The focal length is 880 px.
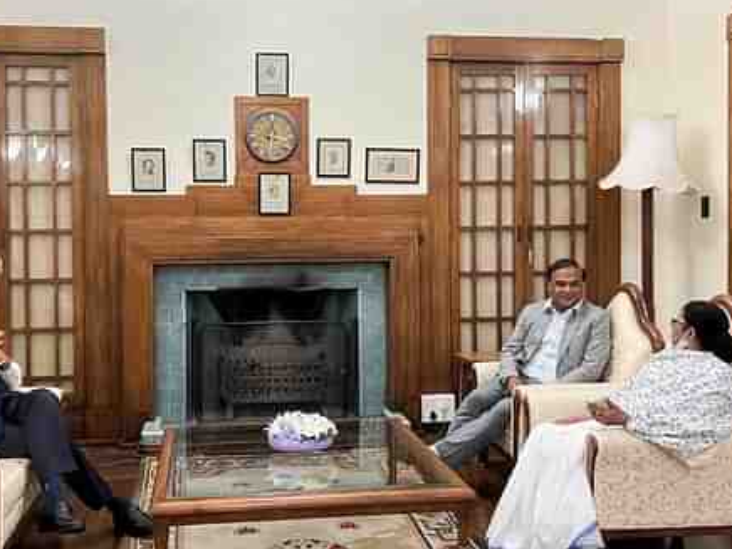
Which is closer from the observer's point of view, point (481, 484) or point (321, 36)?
point (481, 484)

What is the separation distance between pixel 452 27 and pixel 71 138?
239 cm

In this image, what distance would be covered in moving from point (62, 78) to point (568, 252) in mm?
3269

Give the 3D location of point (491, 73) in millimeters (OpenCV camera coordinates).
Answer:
(768, -1244, 5554)

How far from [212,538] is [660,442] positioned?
1.71 m

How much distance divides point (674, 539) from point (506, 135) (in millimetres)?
2831

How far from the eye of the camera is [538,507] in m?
3.15

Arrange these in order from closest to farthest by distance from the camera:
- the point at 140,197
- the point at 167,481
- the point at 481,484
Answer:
the point at 167,481 → the point at 481,484 → the point at 140,197

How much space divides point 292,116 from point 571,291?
2013 mm

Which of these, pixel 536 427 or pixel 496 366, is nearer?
pixel 536 427

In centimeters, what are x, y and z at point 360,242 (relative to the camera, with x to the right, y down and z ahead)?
(-4, -19, 528)

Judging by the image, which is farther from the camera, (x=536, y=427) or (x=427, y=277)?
(x=427, y=277)

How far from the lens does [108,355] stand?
16.9 feet

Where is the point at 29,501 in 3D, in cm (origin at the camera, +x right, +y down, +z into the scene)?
(-125, 84, 318)

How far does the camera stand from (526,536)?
3.22 metres

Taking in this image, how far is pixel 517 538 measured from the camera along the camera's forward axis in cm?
324

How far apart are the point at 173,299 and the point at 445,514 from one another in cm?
220

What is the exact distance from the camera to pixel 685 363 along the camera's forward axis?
10.2ft

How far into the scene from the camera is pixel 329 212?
17.5 feet

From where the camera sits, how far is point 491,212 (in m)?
5.60

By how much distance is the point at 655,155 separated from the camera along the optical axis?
200 inches

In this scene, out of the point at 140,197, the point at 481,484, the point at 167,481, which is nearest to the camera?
the point at 167,481

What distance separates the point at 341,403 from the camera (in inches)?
218
